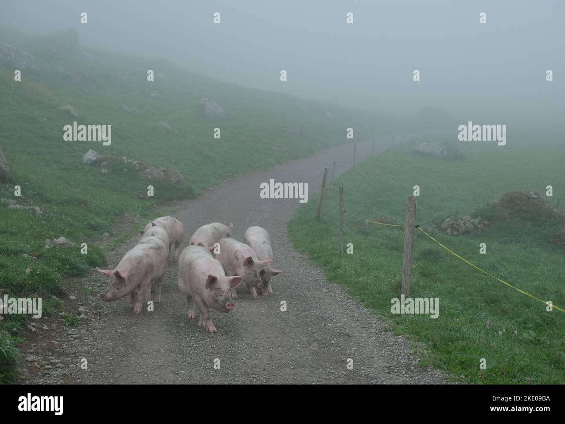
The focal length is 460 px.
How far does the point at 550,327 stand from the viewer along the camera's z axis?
10378mm

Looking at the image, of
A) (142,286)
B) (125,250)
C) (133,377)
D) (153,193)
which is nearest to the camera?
(133,377)

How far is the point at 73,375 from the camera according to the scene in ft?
24.0

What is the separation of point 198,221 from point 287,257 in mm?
5444

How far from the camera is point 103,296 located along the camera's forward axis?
9536 mm

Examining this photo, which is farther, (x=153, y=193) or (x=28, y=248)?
(x=153, y=193)

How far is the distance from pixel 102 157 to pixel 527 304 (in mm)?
20744

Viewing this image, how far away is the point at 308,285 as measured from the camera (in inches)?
510

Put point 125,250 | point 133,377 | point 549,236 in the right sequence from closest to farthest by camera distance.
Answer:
point 133,377 < point 125,250 < point 549,236

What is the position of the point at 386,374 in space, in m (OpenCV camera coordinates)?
(1.78, 2.76, 7.83)

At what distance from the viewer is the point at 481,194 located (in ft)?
95.0

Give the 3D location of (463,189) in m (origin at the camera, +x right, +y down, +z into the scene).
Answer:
(12.08, -1.52, 30.55)

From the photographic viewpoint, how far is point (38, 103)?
3063 centimetres

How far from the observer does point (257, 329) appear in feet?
31.6

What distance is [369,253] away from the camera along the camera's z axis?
15638 millimetres

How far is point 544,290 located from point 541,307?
167cm

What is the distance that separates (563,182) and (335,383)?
3139 centimetres

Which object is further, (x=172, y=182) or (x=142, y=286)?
(x=172, y=182)

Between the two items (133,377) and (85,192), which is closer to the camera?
(133,377)

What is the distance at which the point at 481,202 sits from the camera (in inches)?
1013

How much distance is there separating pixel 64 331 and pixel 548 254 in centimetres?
1606

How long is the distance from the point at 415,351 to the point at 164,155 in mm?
24421

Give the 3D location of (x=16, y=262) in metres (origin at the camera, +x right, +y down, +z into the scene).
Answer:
(-6.02, 1.14, 10.42)
